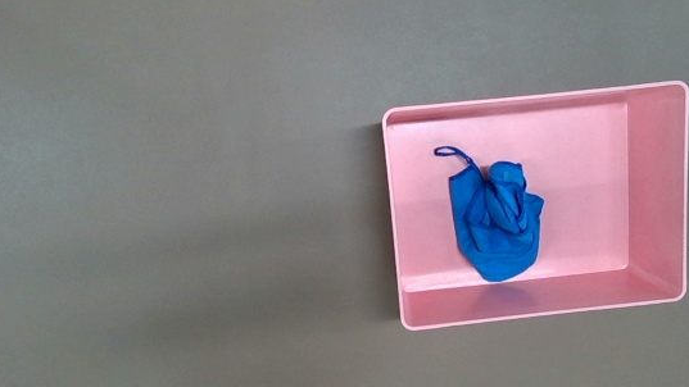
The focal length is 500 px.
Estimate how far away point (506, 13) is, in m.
0.579
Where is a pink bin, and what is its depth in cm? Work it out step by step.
Position in the image: (652, 191)
Edge pixels: (392, 220), (687, 191)
Size in pixels = sqrt((687 - 392)**2 + (220 - 191)**2) = 296 px
True size ~ 33.0 cm
Depth = focal length * true size / size in pixels = 500 * 33.0 / 296 = 55.7 cm
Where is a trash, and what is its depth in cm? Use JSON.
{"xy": [498, 219], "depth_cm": 58.7}
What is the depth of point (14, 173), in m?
0.599
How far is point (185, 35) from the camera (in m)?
0.575
